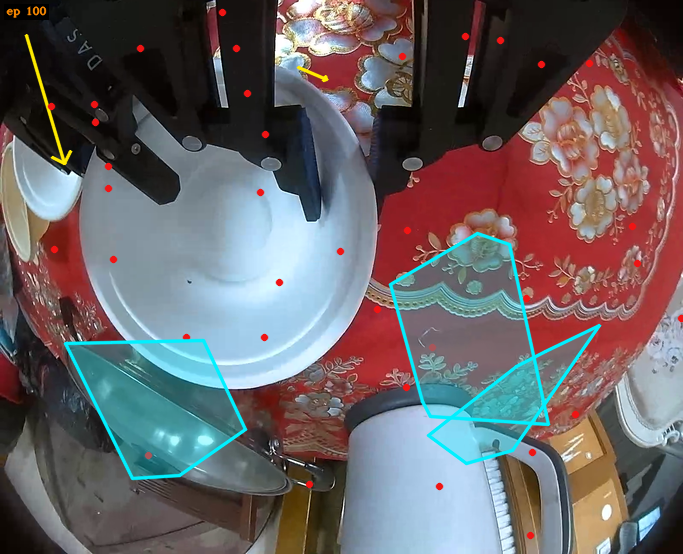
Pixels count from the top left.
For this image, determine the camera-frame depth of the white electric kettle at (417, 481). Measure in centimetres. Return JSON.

{"result_cm": 14}

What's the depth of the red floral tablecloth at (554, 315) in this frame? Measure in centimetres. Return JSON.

{"result_cm": 17}

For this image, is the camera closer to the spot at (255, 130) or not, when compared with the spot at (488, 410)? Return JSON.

{"result": true}

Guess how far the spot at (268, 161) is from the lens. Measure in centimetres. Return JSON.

{"result_cm": 8}

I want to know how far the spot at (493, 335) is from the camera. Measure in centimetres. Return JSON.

{"result_cm": 18}

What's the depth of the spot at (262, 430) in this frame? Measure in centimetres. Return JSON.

{"result_cm": 18}

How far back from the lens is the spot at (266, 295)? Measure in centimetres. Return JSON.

{"result_cm": 14}

